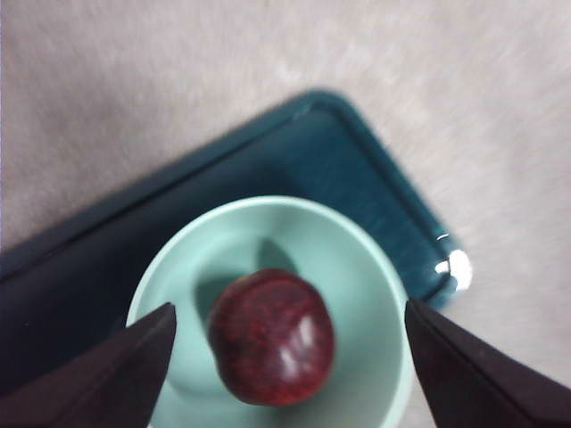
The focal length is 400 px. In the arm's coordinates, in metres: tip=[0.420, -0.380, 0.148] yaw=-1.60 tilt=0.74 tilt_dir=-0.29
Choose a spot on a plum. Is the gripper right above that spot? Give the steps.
Plum: pixel (291, 358)
Spot straight below the gripper: (267, 326)
Gap right in the image ≈ 0.009 m
Gap up in the image ≈ -0.013 m
Image right, in the arm's axes = (cos(yaw), sin(yaw)) = (cos(-1.60), sin(-1.60)) = (-0.029, -1.000)
Image up, in the arm's axes = (-sin(yaw), cos(yaw)) = (1.000, -0.029)
Move = gap right × image right + gap up × image up = 0.009 × (-0.029, -1.000) + (-0.013) × (1.000, -0.029) = (-0.013, -0.009) m
Target = tip + move = (0.420, -0.380) + (-0.013, -0.009) = (0.407, -0.389) m
Length of the move = √((-0.013)² + (-0.009)²) = 0.016 m
Lined up (within 0.02 m)? 0.016 < 0.02, so yes
